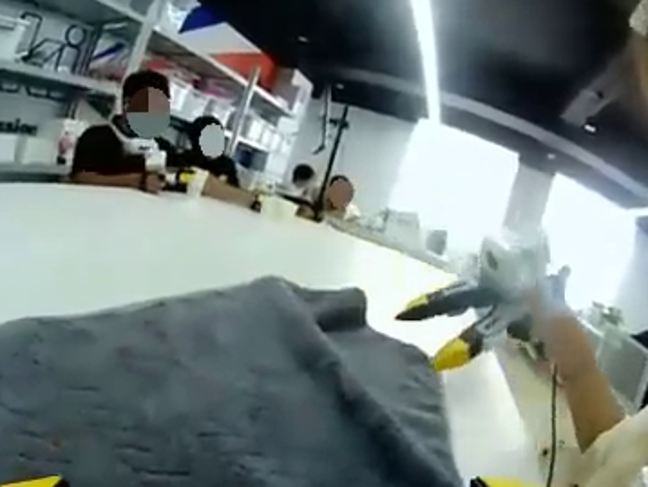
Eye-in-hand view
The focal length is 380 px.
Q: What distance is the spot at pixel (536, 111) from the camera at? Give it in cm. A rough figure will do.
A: 440 cm
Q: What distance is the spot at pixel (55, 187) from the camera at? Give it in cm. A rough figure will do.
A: 85 cm
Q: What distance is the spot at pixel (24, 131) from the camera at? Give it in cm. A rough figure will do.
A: 205 cm
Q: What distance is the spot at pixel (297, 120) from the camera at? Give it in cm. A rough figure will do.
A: 537 cm
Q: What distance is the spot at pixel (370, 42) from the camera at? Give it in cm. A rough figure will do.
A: 419 cm
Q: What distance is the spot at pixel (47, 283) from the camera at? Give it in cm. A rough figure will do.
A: 30 cm
